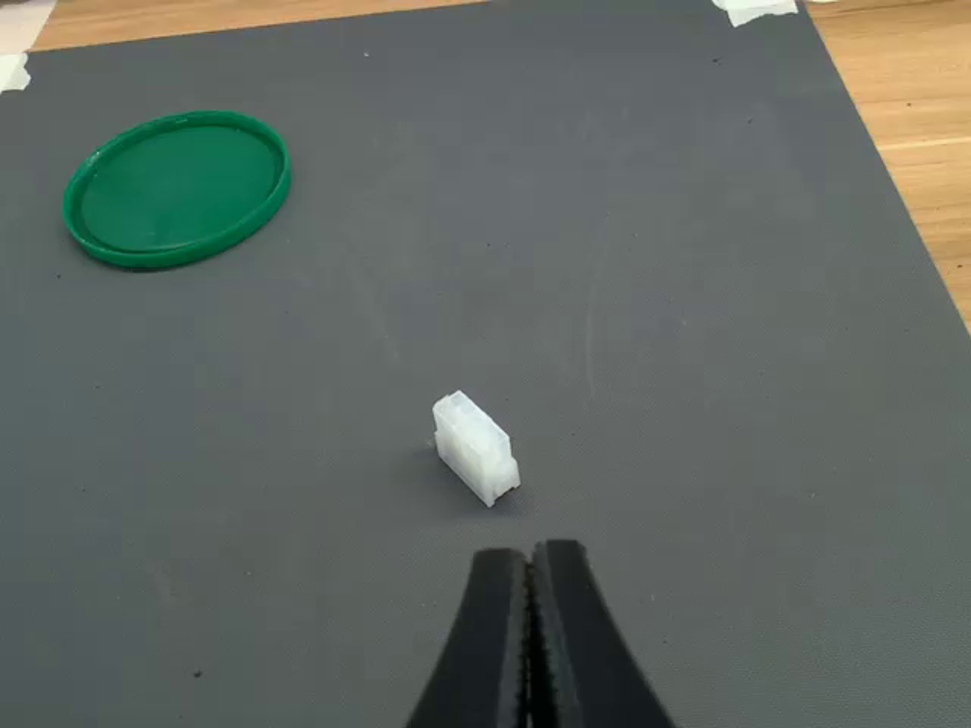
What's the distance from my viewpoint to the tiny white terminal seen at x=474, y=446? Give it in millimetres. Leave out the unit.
251

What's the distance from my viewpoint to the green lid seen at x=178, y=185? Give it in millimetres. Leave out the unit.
356

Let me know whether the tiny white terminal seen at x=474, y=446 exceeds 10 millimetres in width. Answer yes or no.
Yes.

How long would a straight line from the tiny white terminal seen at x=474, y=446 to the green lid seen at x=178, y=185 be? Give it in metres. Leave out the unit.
0.181

